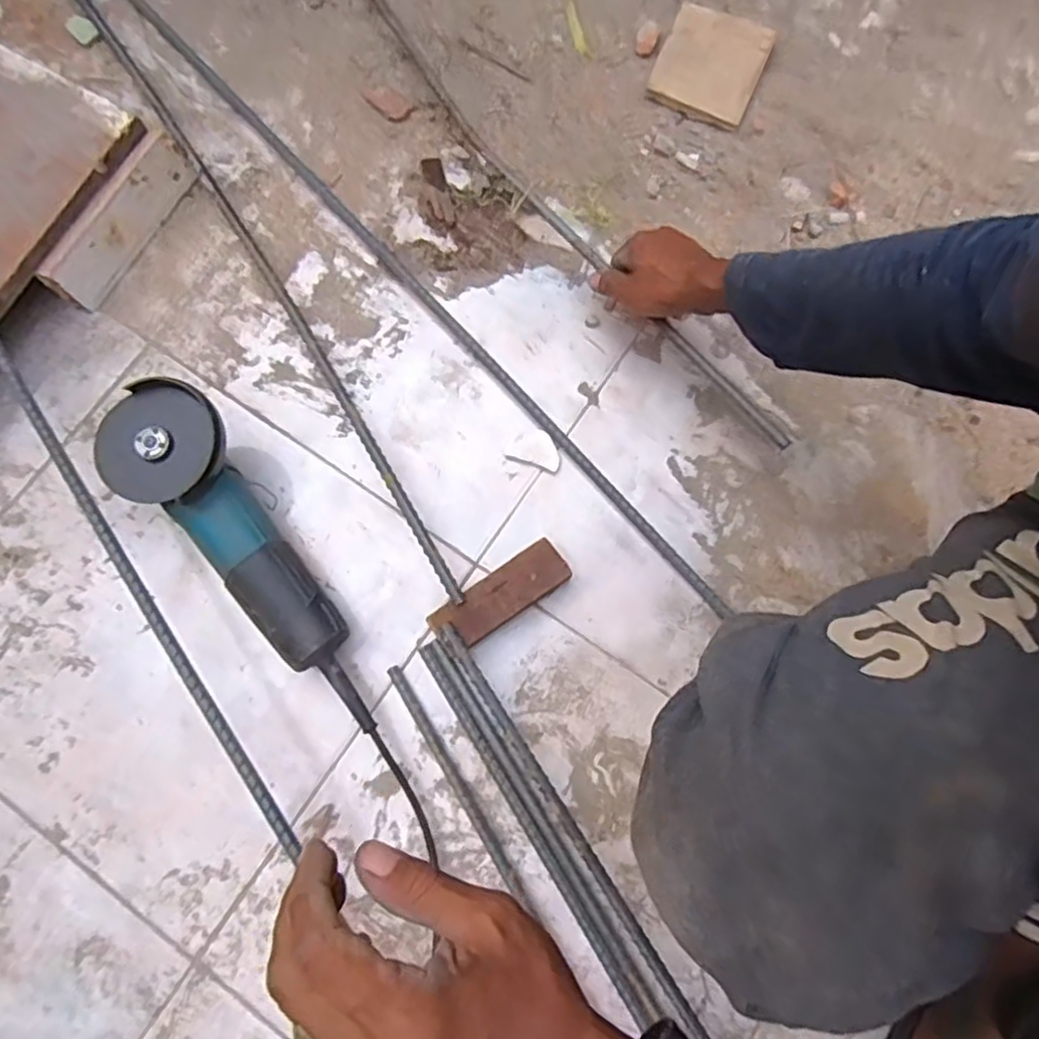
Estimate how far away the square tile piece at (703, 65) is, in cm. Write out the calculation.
Edges: (731, 14), (689, 115)
True size ≈ 11.6 cm
Size in the image = √((731 − 689)² + (115 − 14)²) = 109 px
Focal length ≈ 700 px
Distance = focal length × true size ÷ size in the image = 700 × 11.6 ÷ 109 = 74.5 cm
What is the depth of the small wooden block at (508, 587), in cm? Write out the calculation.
Edges: (434, 630), (554, 548)
True size ≈ 12.9 cm
Size in the image = √((554 − 434)² + (630 − 548)²) = 145 px
Distance = focal length × true size ÷ size in the image = 700 × 12.9 ÷ 145 = 62.3 cm
